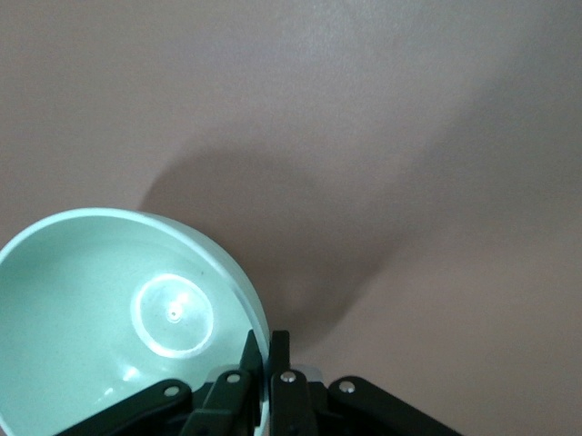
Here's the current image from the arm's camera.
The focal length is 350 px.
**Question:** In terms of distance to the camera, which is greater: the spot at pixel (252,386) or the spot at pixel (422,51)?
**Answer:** the spot at pixel (422,51)

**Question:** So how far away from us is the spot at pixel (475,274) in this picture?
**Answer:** 0.193 m

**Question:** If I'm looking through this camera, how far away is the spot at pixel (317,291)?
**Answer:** 0.203 m

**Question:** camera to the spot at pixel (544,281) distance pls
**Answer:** 0.189 m

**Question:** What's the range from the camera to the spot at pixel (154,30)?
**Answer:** 0.184 m

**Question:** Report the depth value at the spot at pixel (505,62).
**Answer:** 0.170 m

